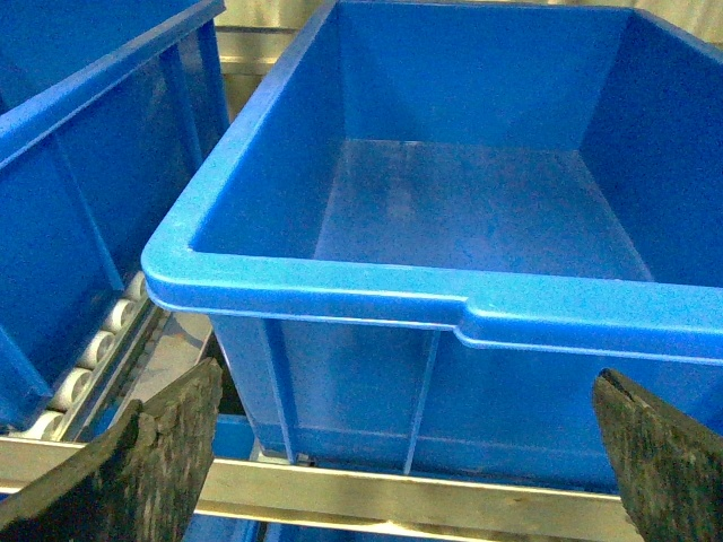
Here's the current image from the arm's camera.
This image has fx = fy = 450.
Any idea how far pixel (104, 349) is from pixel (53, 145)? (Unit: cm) About 16.4 cm, straight-line.
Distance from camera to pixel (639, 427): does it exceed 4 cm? Yes.
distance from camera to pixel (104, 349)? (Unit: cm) It's roughly 35.5 cm from the lens.
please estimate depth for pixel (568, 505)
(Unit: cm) Roughly 24.3 cm.
